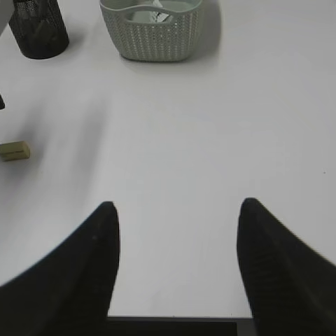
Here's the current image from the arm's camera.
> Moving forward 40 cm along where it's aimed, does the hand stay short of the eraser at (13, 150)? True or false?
False.
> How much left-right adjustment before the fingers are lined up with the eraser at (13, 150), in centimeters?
From here, 19.0 cm left.
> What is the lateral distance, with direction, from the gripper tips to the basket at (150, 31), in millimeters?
33 mm left, roughly.
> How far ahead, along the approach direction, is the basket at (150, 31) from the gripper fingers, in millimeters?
About 404 mm along the axis.
